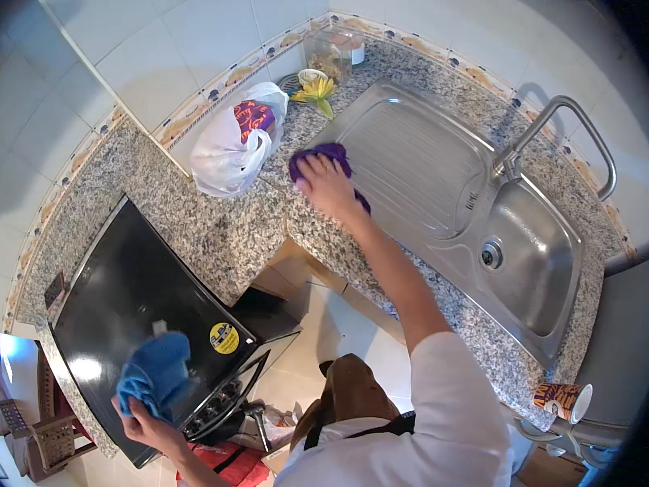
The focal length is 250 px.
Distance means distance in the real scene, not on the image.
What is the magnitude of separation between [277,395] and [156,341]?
105.4cm

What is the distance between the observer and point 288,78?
1.937 ft

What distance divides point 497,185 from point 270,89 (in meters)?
0.59

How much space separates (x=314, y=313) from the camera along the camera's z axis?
4.047 feet

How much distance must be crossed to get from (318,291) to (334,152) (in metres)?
0.87

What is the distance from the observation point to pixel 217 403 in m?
0.47

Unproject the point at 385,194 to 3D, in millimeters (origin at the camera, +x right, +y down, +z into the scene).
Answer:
(135, -106, 530)

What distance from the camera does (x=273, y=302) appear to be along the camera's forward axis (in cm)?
115.2

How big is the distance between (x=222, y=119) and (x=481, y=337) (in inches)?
27.17

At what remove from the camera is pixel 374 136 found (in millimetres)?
575

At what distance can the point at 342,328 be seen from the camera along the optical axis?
1.21 metres

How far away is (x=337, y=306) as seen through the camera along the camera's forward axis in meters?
1.22

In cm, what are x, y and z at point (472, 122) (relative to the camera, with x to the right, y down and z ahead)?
(45.0, -34.7, 57.5)

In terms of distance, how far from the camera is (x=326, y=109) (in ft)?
1.88

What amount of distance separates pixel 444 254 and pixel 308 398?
108.4 centimetres

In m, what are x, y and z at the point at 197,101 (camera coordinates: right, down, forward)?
(-0.264, -0.307, 0.417)

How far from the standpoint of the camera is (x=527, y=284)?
0.56m

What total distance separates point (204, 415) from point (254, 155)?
605 millimetres
